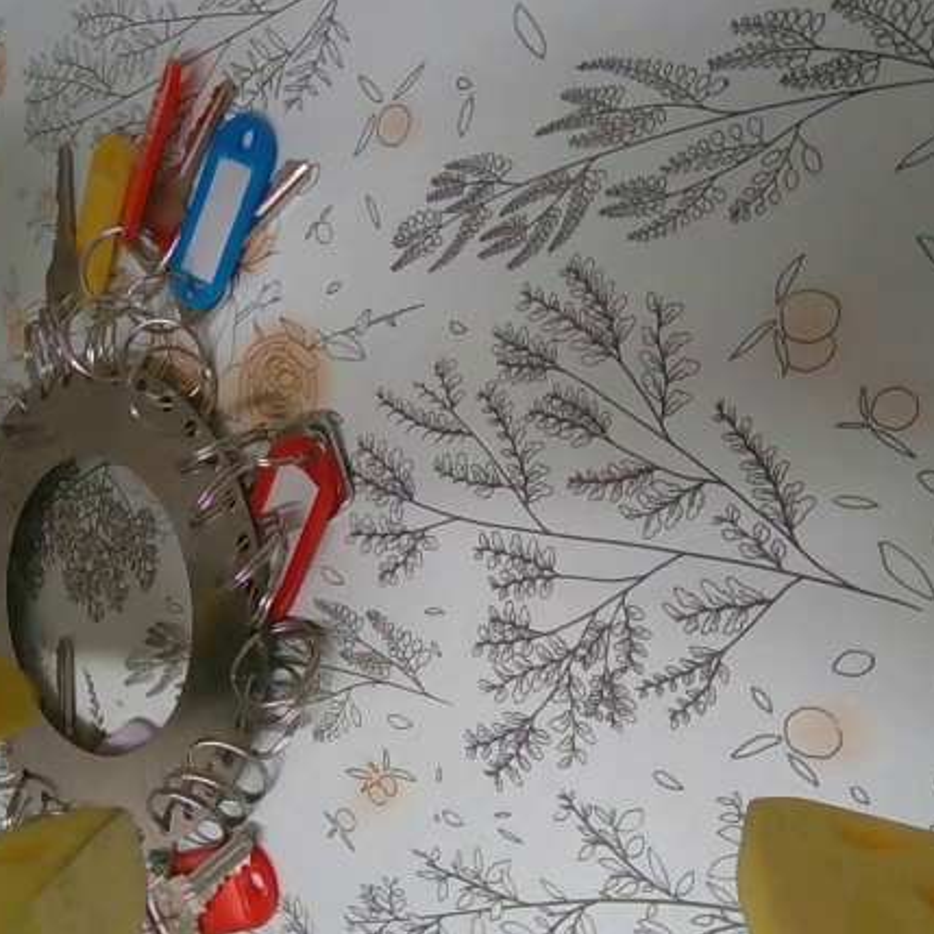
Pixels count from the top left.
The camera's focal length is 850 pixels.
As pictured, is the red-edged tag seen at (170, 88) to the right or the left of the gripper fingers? Left.
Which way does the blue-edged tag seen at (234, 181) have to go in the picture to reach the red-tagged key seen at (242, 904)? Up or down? Down.
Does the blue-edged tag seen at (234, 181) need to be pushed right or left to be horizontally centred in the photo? Right.
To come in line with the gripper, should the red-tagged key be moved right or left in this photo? Right.
